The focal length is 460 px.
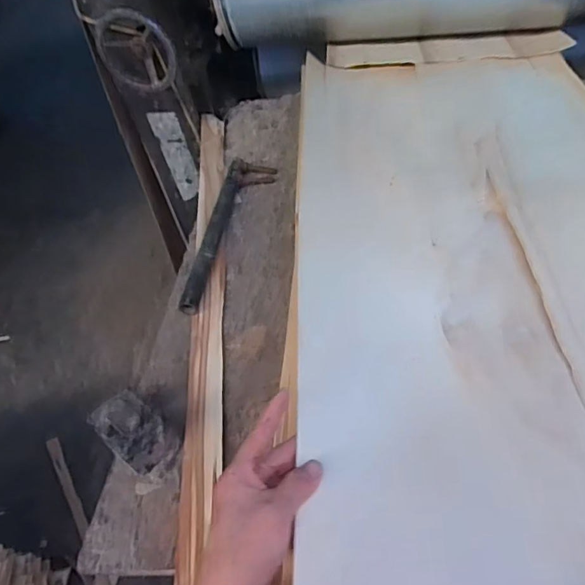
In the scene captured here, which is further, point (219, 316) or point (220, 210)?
point (220, 210)

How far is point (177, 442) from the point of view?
2.243ft

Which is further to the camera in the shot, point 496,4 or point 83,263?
point 83,263

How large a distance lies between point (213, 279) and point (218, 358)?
183 mm

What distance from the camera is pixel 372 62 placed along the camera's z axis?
46.69 inches

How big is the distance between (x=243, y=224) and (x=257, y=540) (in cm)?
78.9

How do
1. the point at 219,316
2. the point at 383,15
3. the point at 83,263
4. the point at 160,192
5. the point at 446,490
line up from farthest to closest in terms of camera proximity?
the point at 83,263, the point at 160,192, the point at 383,15, the point at 219,316, the point at 446,490

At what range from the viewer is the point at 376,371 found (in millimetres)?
463

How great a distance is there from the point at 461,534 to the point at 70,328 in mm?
1894

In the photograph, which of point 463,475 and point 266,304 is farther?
point 266,304

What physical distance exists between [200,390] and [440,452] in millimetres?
442

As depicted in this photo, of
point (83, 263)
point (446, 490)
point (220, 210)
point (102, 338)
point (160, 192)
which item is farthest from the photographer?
point (83, 263)

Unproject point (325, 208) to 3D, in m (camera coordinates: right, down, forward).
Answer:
(0.055, -0.118, 0.687)

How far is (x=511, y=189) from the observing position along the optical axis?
2.488ft

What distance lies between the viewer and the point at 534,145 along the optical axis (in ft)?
2.717

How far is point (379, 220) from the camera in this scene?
690 mm

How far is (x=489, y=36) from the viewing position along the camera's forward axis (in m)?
1.171

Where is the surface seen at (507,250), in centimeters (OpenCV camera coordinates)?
(32.8, -6.2, 65.2)

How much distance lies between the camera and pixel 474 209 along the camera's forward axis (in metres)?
0.729

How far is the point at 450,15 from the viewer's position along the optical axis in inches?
44.72

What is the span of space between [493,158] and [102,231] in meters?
1.872

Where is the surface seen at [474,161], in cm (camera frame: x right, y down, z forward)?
(34.4, -24.1, 83.0)

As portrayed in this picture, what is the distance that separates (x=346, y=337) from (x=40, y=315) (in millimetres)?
1873
